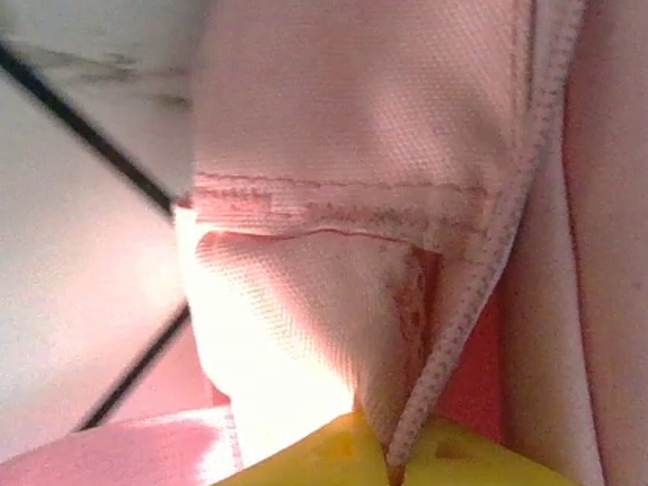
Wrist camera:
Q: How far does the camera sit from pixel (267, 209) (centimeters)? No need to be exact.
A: 10 centimeters
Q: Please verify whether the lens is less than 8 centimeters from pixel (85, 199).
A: no
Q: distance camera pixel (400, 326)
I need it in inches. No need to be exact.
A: 3 inches
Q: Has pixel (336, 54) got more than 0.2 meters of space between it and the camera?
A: no
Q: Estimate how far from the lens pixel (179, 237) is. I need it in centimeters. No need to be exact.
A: 12 centimeters
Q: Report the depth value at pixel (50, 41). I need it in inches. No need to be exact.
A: 4 inches
